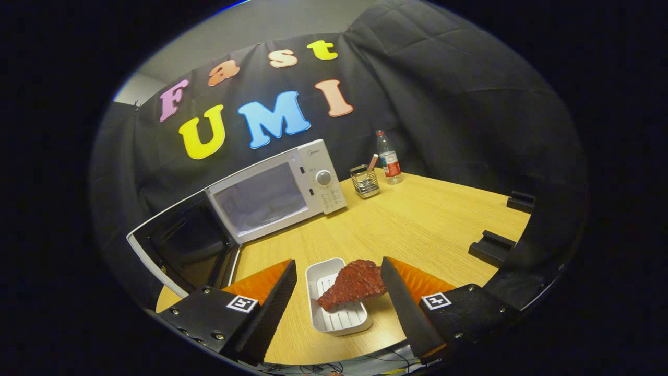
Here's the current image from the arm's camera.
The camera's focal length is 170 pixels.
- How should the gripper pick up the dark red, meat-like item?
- Gently, by its sides
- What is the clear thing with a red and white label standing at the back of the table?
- A plastic bottle
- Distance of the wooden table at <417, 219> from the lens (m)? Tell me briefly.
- In camera coordinates, the wooden table at <417, 219> has a depth of 0.356 meters.
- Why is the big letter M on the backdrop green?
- The letter M is actually blue, not green.
